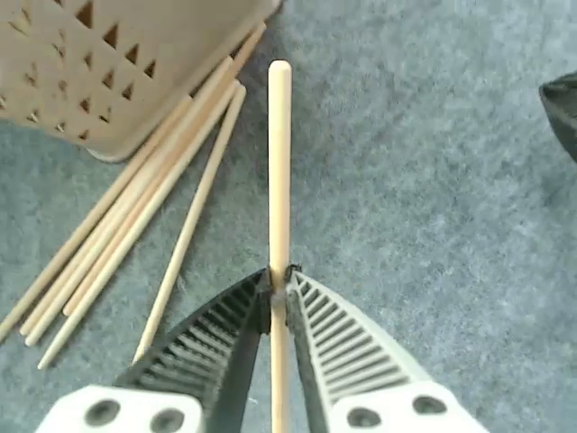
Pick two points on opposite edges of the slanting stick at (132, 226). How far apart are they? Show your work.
True span ~ 19.4 cm
Edges: (39, 363), (232, 82)
Span in the image = sqrt((232 - 39)**2 + (363 - 82)**2) = 341 px
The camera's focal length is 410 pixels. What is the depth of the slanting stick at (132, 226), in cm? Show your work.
Distance from the camera = focal length * true span / span in the image = 410 * 19.4 / 341 = 23.3 cm
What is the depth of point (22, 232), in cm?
24.4
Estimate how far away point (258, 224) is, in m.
0.217
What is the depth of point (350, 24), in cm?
21.3
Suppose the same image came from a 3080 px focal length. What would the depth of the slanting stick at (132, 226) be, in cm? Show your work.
Distance from the camera = focal length * true span / span in the image = 3080 * 19.4 / 341 = 175.2 cm
